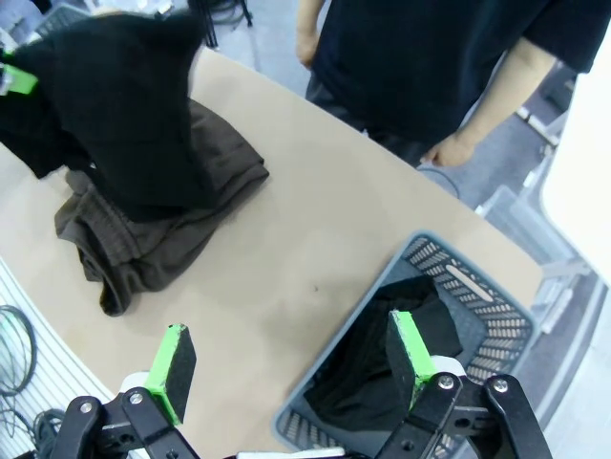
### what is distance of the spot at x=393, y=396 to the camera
Roughly 35.6 cm from the viewpoint.

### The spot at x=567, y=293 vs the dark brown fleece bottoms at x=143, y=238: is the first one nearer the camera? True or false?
false

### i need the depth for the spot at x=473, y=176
The camera is 150.4 cm from the spot at x=473, y=176.

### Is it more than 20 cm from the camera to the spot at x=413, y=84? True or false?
true

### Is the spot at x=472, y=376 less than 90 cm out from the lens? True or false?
true

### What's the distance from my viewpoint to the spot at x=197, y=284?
Looks like 51.1 cm.

